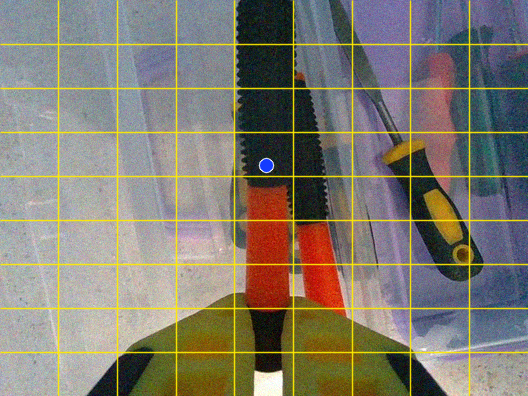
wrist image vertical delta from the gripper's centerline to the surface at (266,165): 5 centimeters up
